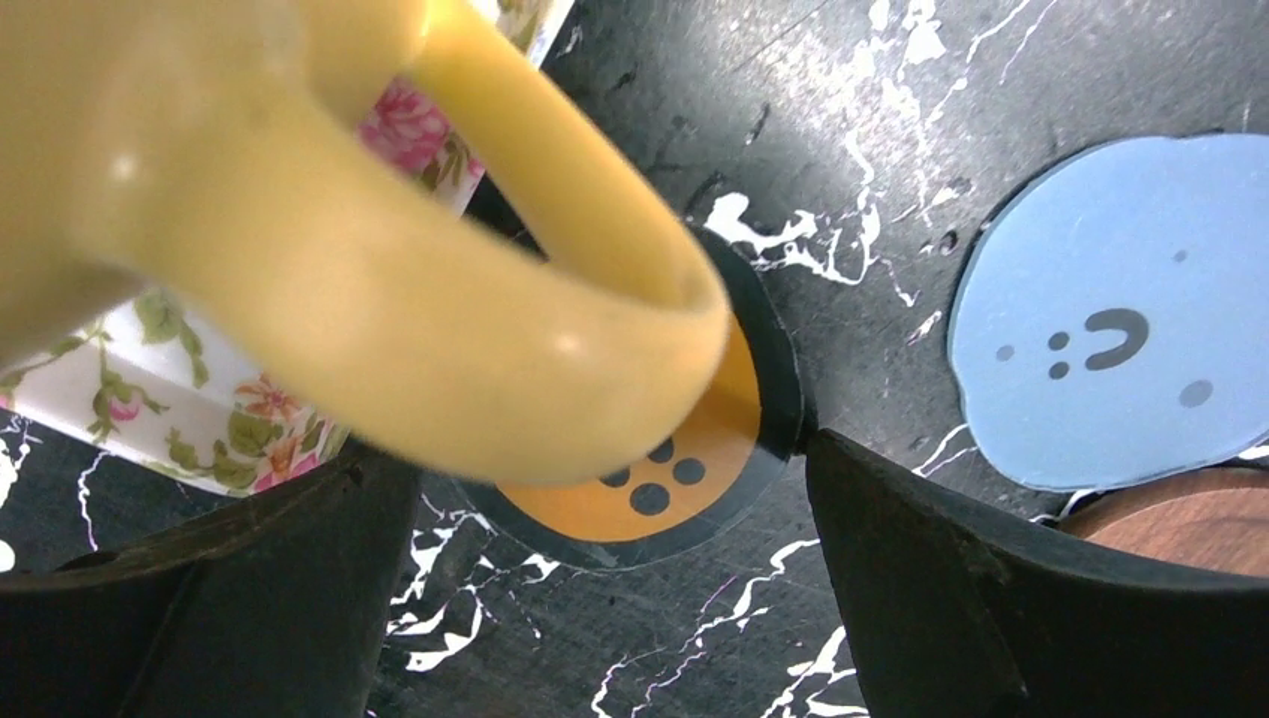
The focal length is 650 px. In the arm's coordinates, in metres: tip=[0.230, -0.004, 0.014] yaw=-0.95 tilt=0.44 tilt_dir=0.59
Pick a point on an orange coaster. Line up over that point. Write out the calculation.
Orange coaster: pixel (614, 522)
Spot straight below the gripper: (612, 439)
Error right in the image ≈ 0.001 m
Error up in the image ≈ -0.024 m
Image right, in the arm's axes = (cos(yaw), sin(yaw)) = (cos(-0.95), sin(-0.95)) = (0.582, -0.813)
Image up, in the arm's axes = (-sin(yaw), cos(yaw)) = (0.813, 0.582)
Move = error right × image right + error up × image up = 0.001 × (0.582, -0.813) + (-0.024) × (0.813, 0.582) = (-0.019, -0.015) m
Goal = tip + move = (0.230, -0.004) + (-0.019, -0.015) = (0.211, -0.019) m
Distance to move = √((-0.019)² + (-0.015)²) = 0.024 m
Lined up before the move (within 0.02 m)? 0.024 ≥ 0.02, so no
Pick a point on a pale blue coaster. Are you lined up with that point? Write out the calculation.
Pale blue coaster: pixel (1108, 329)
Spot straight below the gripper: (612, 439)
Error right in the image ≈ 0.106 m
Error up in the image ≈ 0.028 m
Image right, in the arm's axes = (cos(yaw), sin(yaw)) = (cos(-0.95), sin(-0.95)) = (0.582, -0.813)
Image up, in the arm's axes = (-sin(yaw), cos(yaw)) = (0.813, 0.582)
Move = error right × image right + error up × image up = 0.106 × (0.582, -0.813) + 0.028 × (0.813, 0.582) = (0.084, -0.070) m
Goal = tip + move = (0.230, -0.004) + (0.084, -0.070) = (0.314, -0.074) m
Distance to move = √(0.084² + (-0.070)²) = 0.109 m
Lined up (within 0.02 m)? 0.109 ≥ 0.02, so no
